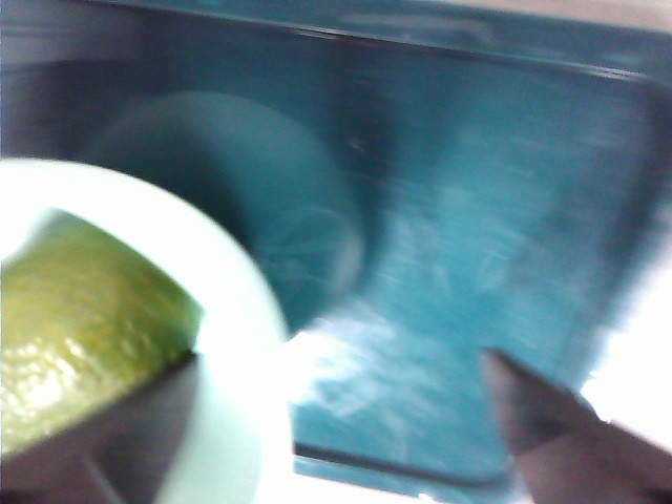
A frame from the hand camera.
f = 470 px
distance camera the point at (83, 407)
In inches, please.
4.0
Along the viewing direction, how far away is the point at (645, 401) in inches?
6.1
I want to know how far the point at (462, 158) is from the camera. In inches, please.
4.9
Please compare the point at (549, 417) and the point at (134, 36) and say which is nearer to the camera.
point at (549, 417)
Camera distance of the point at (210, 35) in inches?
4.8
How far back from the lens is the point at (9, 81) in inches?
5.3
